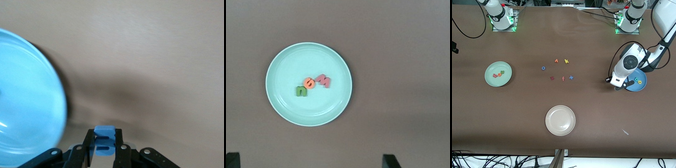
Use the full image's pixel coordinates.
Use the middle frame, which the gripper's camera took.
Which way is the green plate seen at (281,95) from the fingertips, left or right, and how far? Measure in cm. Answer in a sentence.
Seen from the wrist camera, the green plate seen at (281,95) is offset from the fingertips by 9.9 cm left.
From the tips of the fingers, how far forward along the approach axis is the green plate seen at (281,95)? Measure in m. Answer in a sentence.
The green plate seen at (281,95) lies ahead of the gripper tips, along the gripper axis, by 0.413 m.
